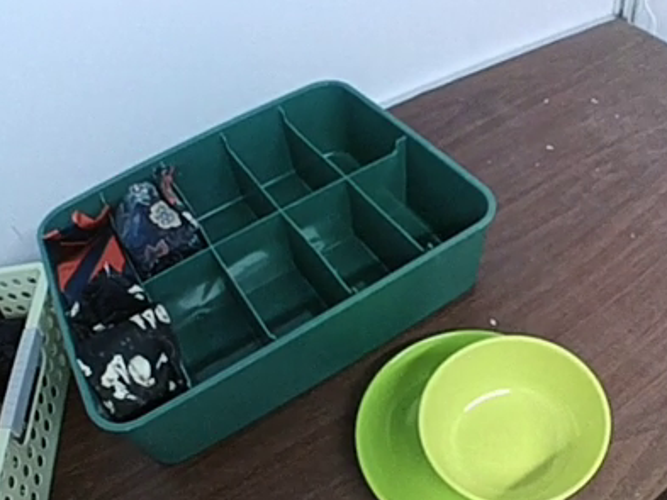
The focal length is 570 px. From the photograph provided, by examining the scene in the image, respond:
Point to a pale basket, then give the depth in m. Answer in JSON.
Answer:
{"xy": [19, 480], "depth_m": 0.327}

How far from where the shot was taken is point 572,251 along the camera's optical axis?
0.453 meters

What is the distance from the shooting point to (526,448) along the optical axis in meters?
0.334

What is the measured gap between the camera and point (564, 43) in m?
0.692

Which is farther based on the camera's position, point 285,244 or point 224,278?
point 285,244

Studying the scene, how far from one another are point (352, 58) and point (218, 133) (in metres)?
0.192

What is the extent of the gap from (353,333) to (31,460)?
9.75 inches

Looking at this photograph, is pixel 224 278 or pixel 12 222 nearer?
pixel 224 278

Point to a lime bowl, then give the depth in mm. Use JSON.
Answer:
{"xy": [515, 421], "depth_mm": 346}

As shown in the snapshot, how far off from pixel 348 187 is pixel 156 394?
213 mm

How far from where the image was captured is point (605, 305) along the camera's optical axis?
412mm

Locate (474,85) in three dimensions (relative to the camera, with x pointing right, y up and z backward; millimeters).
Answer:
(166, 194, -641)

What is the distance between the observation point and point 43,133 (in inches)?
18.58

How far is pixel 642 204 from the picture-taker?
18.84 inches

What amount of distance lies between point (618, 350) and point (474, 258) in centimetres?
13.1

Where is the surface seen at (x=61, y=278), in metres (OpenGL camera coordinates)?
(-0.207, -0.022, -0.402)

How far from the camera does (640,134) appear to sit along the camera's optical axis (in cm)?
54.5

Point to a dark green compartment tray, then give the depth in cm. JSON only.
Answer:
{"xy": [282, 366], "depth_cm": 35.2}

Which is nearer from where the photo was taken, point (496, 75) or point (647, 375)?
point (647, 375)

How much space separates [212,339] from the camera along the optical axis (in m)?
0.429

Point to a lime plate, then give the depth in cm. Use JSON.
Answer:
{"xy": [386, 458], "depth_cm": 34.7}
